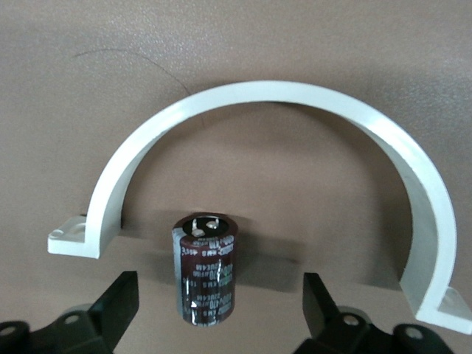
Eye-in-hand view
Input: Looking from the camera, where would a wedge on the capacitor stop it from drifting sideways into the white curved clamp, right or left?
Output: Right.
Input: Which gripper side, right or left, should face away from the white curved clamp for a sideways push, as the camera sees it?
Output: Left.
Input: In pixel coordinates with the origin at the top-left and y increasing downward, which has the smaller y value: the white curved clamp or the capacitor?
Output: The capacitor.
